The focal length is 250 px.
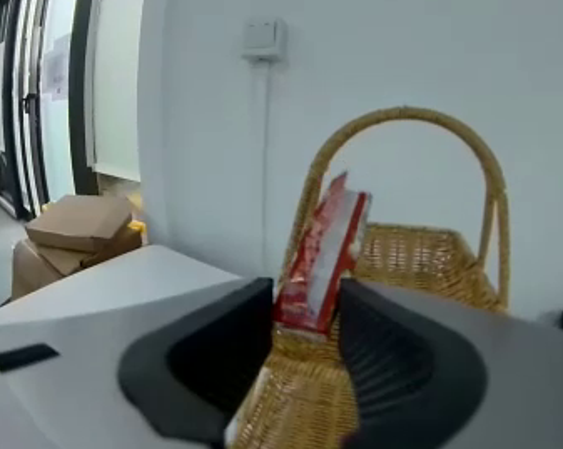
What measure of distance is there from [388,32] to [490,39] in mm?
200

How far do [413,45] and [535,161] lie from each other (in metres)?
0.336

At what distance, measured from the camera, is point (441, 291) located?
209mm

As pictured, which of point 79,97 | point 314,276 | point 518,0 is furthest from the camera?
point 79,97

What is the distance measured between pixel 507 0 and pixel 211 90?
2.174 ft

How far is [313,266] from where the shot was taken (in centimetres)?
11.1

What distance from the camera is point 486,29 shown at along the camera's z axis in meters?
0.277

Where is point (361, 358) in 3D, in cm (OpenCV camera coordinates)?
(3.0, 5.4, 9.6)

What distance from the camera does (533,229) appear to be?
1.287 feet

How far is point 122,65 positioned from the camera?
984 millimetres

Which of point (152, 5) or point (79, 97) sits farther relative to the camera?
point (79, 97)

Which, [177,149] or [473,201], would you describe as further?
[177,149]

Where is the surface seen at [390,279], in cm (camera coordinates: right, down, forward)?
(10.2, 5.6, 23.5)

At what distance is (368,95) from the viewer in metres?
0.411

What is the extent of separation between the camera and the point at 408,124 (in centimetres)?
40.6

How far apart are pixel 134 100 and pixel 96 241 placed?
0.793m

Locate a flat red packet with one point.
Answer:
(319,232)

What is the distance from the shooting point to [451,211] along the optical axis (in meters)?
0.441
